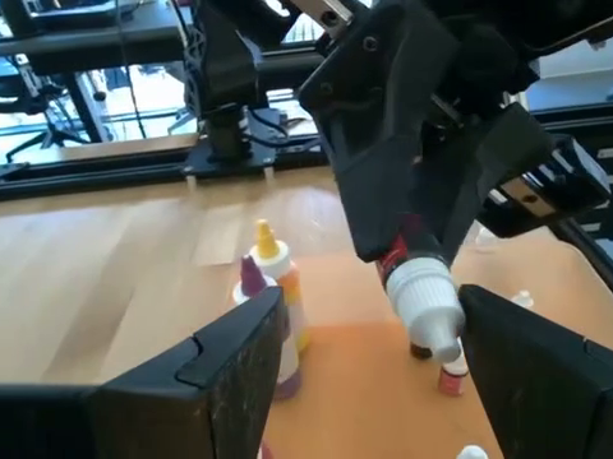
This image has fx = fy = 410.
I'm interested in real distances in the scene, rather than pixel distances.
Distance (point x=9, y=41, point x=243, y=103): 25.6in
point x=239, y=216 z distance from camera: 19.9in
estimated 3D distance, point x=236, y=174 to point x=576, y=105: 19.8in
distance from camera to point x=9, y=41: 33.9in
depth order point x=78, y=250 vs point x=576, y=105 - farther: Point x=576, y=105
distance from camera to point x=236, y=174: 22.7in
